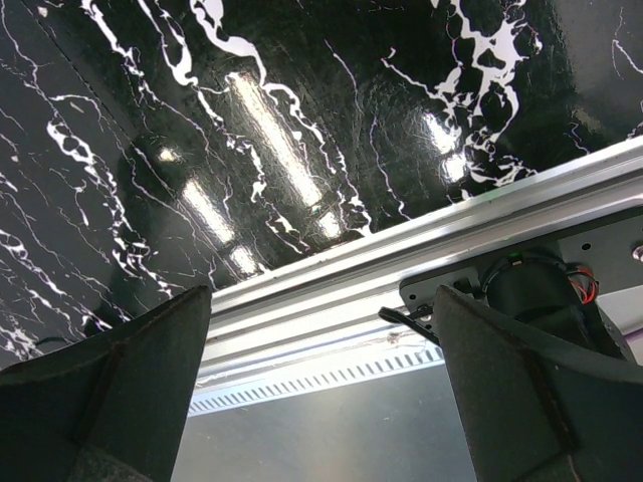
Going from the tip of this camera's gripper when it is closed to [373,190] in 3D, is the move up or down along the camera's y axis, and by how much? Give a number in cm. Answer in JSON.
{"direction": "up", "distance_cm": 6.3}

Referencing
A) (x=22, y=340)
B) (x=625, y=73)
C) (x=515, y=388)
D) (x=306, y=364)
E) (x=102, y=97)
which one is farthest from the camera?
(x=22, y=340)

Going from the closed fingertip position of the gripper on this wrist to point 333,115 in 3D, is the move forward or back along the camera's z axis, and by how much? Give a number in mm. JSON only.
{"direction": "forward", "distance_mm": 132}

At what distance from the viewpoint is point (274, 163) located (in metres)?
0.309

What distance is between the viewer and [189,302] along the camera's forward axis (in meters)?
0.128

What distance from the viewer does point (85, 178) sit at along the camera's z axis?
0.343 m

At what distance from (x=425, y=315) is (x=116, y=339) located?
30.7cm

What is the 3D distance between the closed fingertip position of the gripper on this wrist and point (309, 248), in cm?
20.3

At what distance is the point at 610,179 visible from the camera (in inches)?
11.06

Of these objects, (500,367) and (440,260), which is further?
(440,260)

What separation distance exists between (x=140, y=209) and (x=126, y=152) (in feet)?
0.178

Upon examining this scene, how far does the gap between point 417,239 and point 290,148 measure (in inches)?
5.08

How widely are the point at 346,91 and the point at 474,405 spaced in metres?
0.222

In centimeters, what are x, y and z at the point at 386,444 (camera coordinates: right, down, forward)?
(7.9, 25.8, 50.6)

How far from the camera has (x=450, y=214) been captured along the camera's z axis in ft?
1.027

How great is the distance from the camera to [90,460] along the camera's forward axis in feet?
0.247

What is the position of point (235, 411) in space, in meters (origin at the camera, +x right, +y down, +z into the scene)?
(-0.118, 0.218, 0.515)

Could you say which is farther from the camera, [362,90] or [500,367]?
[362,90]

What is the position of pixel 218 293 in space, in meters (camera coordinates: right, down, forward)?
(-0.109, 0.049, 0.400)

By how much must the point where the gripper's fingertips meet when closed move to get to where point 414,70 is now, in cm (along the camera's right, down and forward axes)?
(6.0, -13.4, 10.8)

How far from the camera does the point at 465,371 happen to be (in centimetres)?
11.8

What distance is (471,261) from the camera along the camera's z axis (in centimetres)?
33.1

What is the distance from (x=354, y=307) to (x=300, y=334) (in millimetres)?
72

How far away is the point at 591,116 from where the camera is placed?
0.257 metres

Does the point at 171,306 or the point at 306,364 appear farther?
the point at 306,364

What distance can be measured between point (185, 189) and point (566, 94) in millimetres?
292

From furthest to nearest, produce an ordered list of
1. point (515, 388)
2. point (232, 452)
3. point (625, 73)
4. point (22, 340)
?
1. point (232, 452)
2. point (22, 340)
3. point (625, 73)
4. point (515, 388)
